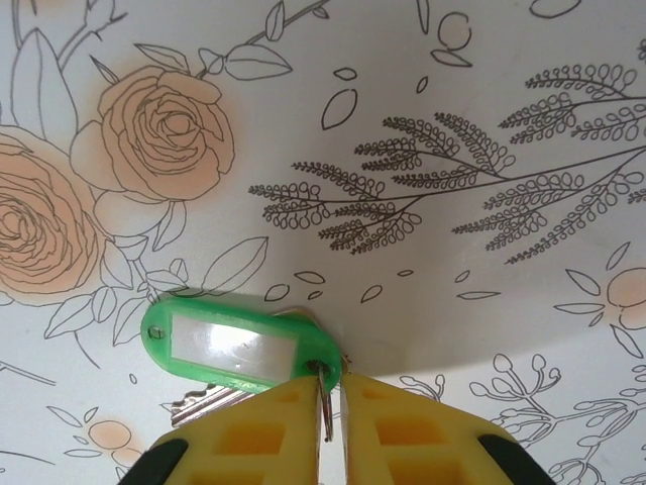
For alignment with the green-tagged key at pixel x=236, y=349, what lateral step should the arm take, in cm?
Something like 2.3 cm left.
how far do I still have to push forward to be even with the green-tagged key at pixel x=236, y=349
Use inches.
Approx. 0.2 in.
